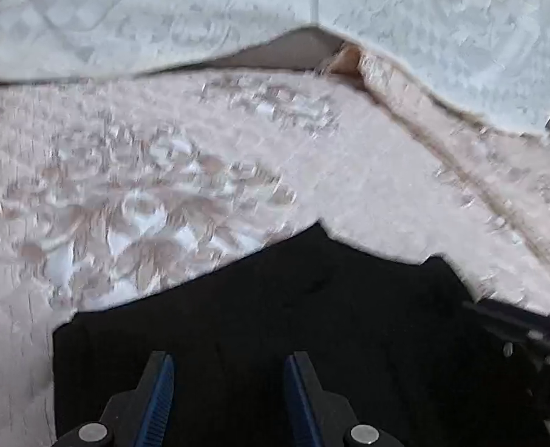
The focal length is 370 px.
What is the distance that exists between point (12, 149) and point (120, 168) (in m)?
0.112

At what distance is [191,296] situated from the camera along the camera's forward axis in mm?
177

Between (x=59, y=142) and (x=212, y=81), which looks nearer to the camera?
(x=59, y=142)

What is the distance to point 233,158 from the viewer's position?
0.951 feet

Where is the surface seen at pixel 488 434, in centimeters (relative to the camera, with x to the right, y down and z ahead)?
(11.9, 10.7, 15.3)

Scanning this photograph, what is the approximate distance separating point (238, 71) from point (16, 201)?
32.5cm

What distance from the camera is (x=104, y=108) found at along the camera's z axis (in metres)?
0.324

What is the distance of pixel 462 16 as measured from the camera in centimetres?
53.9

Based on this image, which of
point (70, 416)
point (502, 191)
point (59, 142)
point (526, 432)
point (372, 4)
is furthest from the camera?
point (372, 4)

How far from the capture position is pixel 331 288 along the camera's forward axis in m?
0.197

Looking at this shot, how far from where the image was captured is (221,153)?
0.292 meters

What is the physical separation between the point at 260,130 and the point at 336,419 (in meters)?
0.283

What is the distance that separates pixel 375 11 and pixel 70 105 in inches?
16.37

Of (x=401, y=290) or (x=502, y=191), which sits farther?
(x=502, y=191)

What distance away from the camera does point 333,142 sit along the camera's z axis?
343 mm

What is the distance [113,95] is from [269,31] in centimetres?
20.8

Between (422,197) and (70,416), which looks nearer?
(70,416)

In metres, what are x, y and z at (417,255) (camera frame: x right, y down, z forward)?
(0.100, 0.020, 0.248)

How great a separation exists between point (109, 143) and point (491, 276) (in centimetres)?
31.9

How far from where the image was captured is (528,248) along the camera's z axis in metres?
0.293

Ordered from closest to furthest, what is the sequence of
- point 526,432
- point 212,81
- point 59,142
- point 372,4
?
point 526,432
point 59,142
point 212,81
point 372,4

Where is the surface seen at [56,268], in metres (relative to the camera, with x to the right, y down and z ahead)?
(-0.120, 0.023, 0.180)

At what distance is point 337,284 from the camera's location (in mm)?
200
